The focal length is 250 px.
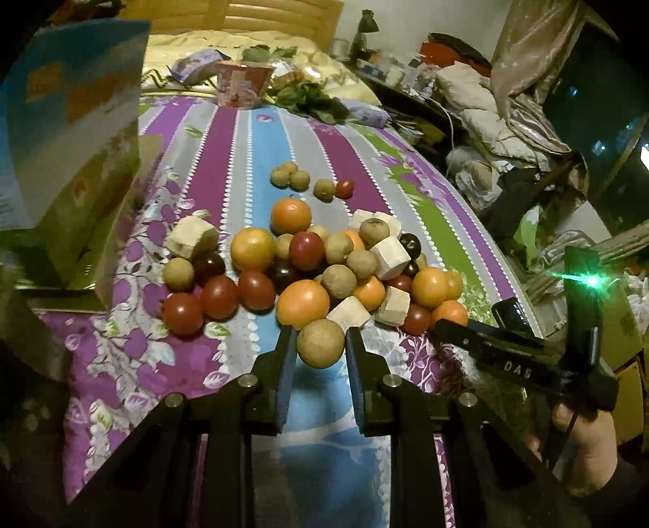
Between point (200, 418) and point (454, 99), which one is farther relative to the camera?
point (454, 99)

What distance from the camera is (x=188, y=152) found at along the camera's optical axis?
10.70 inches

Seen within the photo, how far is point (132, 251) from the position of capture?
148 millimetres

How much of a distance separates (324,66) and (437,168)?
96.5 centimetres

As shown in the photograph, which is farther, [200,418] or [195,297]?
[195,297]

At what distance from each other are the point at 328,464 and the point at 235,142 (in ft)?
1.304

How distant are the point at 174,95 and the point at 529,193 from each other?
1454mm

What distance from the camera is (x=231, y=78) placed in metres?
0.364

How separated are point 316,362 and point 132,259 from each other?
153 millimetres

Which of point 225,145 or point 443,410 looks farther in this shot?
point 225,145

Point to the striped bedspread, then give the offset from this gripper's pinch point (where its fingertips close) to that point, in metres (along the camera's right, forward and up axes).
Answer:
(259, 146), offset (-0.096, 0.204, 0.222)

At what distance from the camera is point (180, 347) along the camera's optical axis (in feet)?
0.471

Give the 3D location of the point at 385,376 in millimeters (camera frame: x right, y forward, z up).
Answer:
(21, 78, -36)

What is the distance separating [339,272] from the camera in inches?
7.10

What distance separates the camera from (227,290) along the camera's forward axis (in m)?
0.164

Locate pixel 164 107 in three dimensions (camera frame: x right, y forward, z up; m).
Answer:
(-0.329, 0.353, 0.338)

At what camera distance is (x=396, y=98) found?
963mm

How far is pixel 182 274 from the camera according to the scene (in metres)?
0.157
